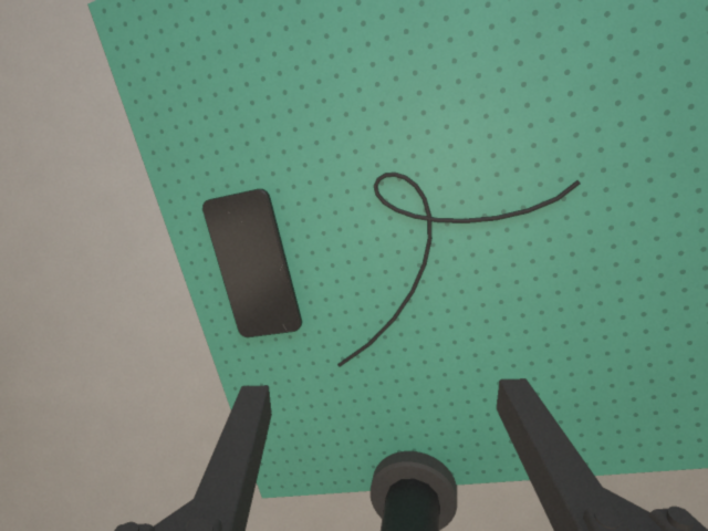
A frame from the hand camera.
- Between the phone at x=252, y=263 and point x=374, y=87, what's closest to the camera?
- Point x=374, y=87.
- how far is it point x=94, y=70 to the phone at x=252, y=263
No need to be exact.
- ~48 inches.
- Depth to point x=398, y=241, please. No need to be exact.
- ~16 inches.
